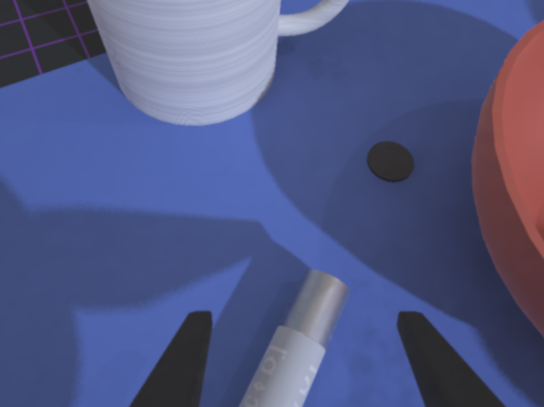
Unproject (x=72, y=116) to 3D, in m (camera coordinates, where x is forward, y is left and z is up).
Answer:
(0.193, 0.095, 0.041)

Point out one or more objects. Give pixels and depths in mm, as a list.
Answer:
- mug (198, 24): 145 mm
- battery (289, 363): 132 mm
- coin (390, 161): 190 mm

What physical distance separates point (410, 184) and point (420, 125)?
36mm

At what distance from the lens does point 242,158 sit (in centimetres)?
18.8

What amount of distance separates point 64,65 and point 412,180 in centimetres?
18.3

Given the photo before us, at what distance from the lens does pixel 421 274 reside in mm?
168

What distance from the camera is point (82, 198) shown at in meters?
0.174

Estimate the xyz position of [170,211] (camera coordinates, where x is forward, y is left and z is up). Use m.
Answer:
(0.174, 0.043, -0.004)

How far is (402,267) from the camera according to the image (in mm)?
169

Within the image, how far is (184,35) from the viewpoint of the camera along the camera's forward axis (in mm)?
148

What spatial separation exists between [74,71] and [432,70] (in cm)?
18.7

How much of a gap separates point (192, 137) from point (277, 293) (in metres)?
0.083

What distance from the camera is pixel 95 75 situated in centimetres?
20.6

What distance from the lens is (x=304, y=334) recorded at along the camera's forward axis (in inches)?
5.37

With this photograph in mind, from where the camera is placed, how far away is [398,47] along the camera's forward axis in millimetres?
227
